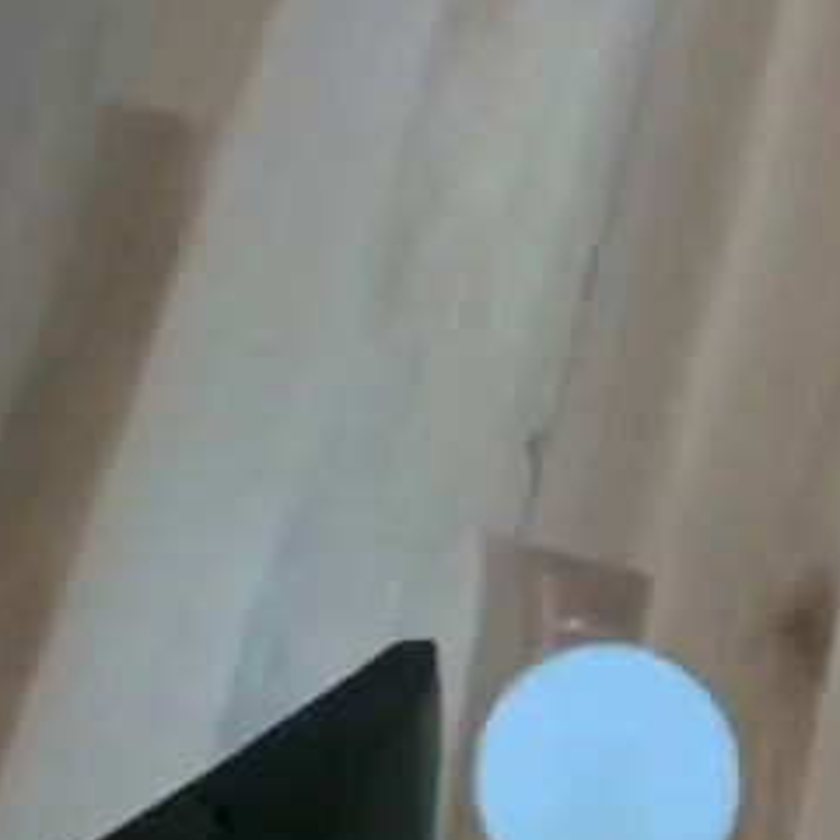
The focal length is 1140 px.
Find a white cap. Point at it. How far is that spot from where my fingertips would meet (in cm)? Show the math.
Where the fingertips would meet: pixel (659, 693), depth: about 11.0 cm
White cap: pixel (607, 747), depth: about 19.0 cm
Forward = object depth - fingertip depth = 19.0 - 11.0 = 8.0 cm
Right of the fingertips: about -0.1 cm
Down from the fingertips: about 2.3 cm
Straight-line distance = sqrt(forward^2 + right^2 + down^2) = sqrt(8.0^2 + (-0.1)^2 + 2.3^2) = 8.3 cm
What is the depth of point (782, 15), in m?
0.30
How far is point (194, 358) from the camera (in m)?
0.27
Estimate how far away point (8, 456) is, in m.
0.27
